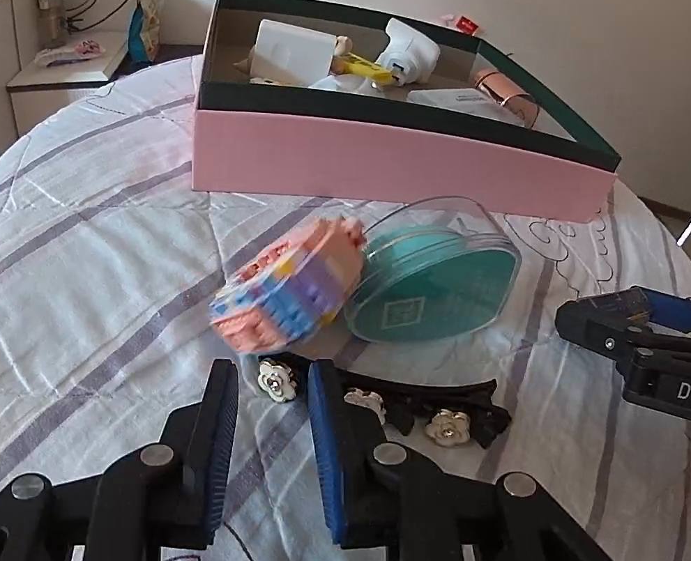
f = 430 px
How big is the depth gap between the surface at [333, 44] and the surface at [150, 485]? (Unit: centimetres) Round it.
From the camera, the surface at [333, 44] is more distant than the surface at [150, 485] by 17 cm.
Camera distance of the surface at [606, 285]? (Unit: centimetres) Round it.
The photo places the surface at [606, 285] at a depth of 24 cm.
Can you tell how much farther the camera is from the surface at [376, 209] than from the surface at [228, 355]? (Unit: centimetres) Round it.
The difference in camera distance, the surface at [376, 209] minus the surface at [228, 355], is 8 cm.
